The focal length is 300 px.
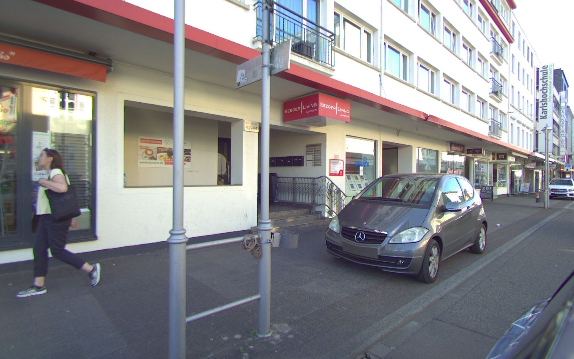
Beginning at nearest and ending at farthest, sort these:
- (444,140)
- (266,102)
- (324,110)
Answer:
1. (266,102)
2. (324,110)
3. (444,140)

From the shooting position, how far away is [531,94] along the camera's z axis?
31708mm

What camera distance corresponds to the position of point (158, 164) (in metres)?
7.62

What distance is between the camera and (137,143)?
7313 mm

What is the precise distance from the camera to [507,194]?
2448 cm

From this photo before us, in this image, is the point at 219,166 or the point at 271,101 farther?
the point at 219,166

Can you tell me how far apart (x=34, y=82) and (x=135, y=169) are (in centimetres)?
306

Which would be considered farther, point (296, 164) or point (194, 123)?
point (296, 164)

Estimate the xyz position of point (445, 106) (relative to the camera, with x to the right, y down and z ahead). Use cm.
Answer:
(845, -348, 1542)

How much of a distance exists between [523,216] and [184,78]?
45.8 ft

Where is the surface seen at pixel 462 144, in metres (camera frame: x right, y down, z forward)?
(10.18, -1.70, 16.86)

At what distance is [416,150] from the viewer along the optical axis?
43.1 feet

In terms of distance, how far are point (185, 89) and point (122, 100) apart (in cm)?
371

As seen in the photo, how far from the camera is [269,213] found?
8147 millimetres

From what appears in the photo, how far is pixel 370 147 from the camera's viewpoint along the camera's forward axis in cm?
1133

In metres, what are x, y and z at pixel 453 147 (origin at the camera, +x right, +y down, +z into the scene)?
(9.02, -1.43, 15.75)

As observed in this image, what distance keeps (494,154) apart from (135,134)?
23.2m

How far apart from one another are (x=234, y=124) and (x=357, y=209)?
3.75 metres

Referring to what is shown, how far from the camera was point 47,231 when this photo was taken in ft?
12.0

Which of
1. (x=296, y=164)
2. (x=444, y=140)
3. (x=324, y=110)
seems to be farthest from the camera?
(x=444, y=140)

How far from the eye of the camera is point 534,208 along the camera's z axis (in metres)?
14.5

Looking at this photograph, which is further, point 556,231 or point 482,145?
point 482,145

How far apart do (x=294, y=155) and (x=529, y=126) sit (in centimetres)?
3302
